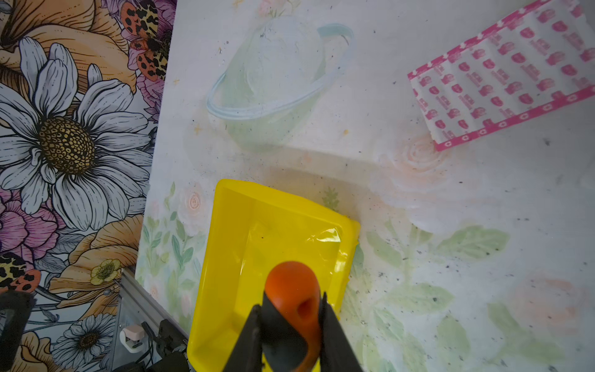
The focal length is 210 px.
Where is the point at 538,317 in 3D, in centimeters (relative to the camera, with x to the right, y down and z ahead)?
(20.3, 9.2, 17.1)

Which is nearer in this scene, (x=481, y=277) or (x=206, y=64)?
(x=481, y=277)

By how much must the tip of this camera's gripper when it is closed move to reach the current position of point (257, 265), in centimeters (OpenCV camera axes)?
(-5.2, 4.8, 22.2)

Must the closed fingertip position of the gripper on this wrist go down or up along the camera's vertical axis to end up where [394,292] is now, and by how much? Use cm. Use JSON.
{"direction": "down", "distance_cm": 4.7}

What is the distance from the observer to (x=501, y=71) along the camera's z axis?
0.612 feet

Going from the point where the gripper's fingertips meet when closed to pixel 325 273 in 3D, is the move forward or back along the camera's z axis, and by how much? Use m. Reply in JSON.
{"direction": "forward", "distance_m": 0.167}

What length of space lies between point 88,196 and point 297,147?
48.5 centimetres

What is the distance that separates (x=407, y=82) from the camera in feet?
0.735

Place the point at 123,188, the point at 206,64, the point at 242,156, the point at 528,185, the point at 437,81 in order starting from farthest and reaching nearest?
the point at 123,188 > the point at 206,64 > the point at 242,156 > the point at 437,81 > the point at 528,185

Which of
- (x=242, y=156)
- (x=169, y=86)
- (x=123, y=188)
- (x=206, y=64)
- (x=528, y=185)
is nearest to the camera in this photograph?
(x=528, y=185)

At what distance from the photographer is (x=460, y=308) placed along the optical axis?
0.643ft

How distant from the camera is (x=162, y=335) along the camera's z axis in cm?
42.7

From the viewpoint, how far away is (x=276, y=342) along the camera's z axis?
7.6 cm

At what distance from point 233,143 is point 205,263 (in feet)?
0.612

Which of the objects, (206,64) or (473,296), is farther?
(206,64)

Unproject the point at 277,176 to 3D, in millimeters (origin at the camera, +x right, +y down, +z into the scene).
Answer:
(-21, -26, 307)

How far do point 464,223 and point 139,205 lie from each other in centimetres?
65.9

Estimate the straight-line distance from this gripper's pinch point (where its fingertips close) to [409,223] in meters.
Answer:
0.178

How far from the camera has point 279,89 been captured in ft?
1.019

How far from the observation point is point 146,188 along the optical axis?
0.548 m

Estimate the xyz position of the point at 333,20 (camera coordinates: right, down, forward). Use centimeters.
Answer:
(5.4, -21.2, 27.0)

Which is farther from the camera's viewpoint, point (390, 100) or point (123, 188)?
point (123, 188)

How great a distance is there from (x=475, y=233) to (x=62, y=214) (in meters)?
0.684

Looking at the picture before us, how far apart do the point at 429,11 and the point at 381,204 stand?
0.637 ft

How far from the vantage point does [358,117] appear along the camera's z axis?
0.820ft

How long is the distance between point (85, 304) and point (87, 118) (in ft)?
1.319

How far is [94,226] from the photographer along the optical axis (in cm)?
47.6
